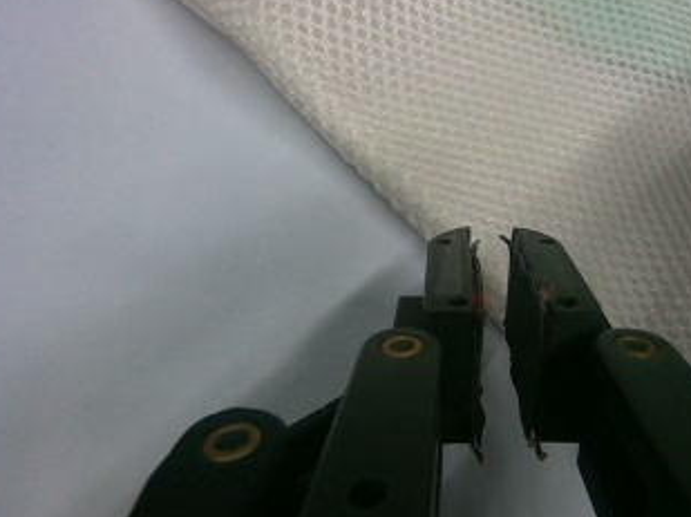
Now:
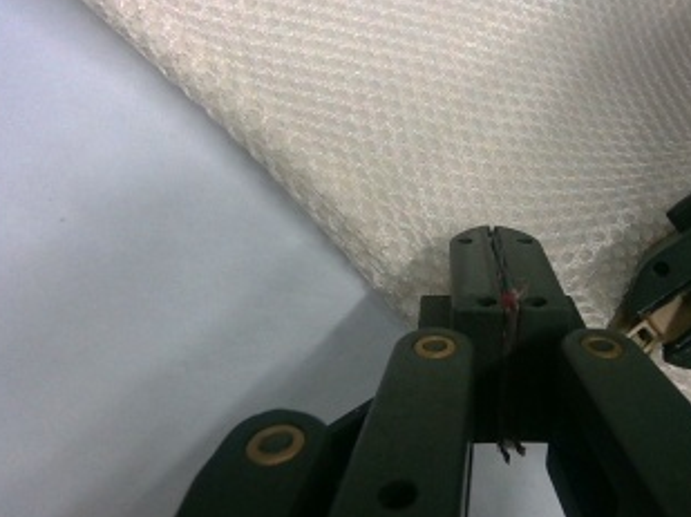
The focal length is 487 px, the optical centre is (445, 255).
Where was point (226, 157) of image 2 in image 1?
[387, 223]
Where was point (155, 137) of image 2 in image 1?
[331, 204]
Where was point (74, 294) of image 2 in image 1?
[269, 329]
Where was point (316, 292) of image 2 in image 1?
hidden
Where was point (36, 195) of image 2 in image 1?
[243, 247]
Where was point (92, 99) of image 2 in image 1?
[285, 172]
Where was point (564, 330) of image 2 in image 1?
on the gripper
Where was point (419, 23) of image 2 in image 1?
[542, 116]
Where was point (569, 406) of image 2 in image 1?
on the gripper
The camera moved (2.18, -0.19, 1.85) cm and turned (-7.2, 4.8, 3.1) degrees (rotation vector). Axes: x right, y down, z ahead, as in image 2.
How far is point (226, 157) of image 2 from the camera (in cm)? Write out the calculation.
In image 1: (387, 223)
Lens distortion: small
Corrected for the turn = (387, 223) rotated by (7.2, -4.8, -3.1) degrees = (340, 164)
Disparity in x = 340 - 226 = 114 px
Pixels from centre = 340 - 445 = -105 px
Depth = (focal length · move right - pixels from centre · move ahead) / disparity = (487 · 2.18 - (-105) · 1.85) / 114 = (1061.66 - (-194.25)) / 114 = 1255.91 / 114 = 11.0 cm
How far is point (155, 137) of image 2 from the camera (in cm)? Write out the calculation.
In image 1: (331, 204)
Lens distortion: small
Corrected for the turn = (331, 204) rotated by (7.2, -4.8, -3.1) degrees = (280, 147)
Disparity in x = 280 - 155 = 125 px
Pixels from centre = 280 - 445 = -165 px
Depth = (focal length · move right - pixels from centre · move ahead) / disparity = (487 · 2.18 - (-165) · 1.85) / 125 = (1061.66 - (-305.25)) / 125 = 1366.91 / 125 = 10.9 cm
